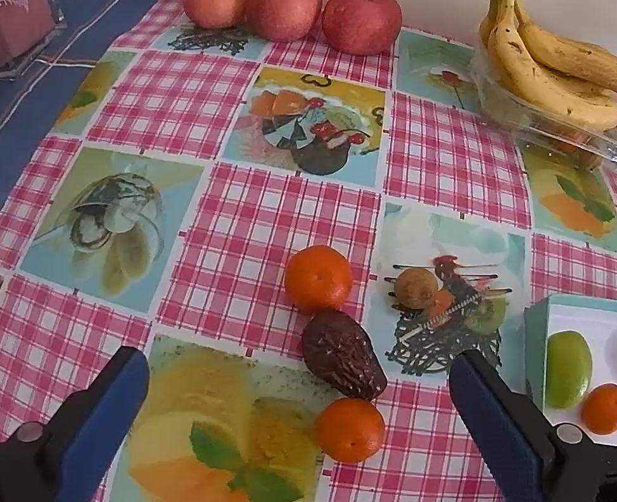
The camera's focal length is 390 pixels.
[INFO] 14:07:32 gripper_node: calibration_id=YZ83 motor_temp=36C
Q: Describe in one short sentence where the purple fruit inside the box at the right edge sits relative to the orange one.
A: There is no purple fruit in that box; the fruit beside the orange one is green.
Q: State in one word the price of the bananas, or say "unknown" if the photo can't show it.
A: Unknown
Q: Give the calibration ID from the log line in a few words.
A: The calibration ID is YZ83
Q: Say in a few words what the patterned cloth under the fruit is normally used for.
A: Covering and protecting a table
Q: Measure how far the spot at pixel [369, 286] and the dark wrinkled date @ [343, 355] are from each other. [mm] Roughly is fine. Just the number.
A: 62
